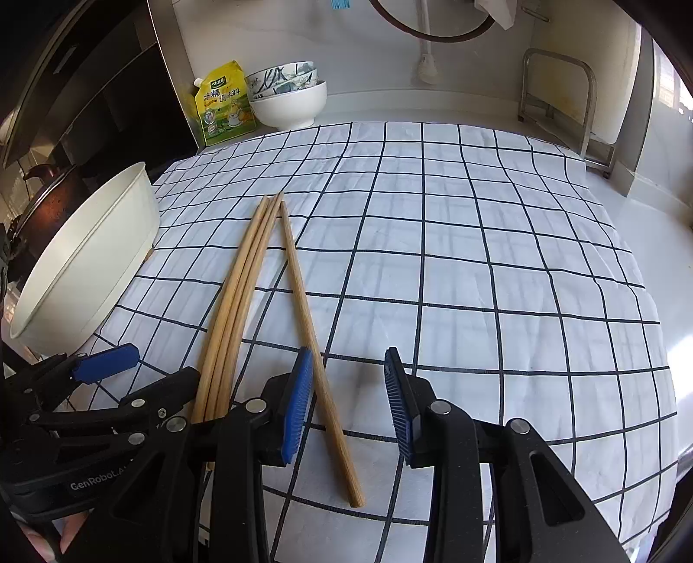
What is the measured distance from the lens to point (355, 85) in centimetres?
39.2

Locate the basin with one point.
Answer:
(87, 259)

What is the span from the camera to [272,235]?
0.686 ft

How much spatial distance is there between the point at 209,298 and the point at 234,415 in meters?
0.132

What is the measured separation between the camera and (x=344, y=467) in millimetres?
103

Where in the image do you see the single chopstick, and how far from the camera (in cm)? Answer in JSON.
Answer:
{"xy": [312, 338], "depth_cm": 14.7}

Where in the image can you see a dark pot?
[47,203]

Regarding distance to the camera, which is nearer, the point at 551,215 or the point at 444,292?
the point at 444,292

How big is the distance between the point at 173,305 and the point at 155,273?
0.066 meters

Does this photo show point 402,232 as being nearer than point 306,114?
Yes

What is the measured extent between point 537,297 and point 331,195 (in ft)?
0.626

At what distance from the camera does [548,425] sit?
0.311 feet

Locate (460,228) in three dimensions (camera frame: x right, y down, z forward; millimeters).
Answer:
(86, -52, 186)

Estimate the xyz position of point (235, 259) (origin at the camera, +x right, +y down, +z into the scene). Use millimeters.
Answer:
(-91, -30, 201)

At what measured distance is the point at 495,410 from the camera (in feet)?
0.353

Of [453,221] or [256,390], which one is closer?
[256,390]

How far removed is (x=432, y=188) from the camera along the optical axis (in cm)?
22.2

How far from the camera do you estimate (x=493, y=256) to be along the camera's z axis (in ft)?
0.543

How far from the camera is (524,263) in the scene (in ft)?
0.515

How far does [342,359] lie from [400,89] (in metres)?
0.501
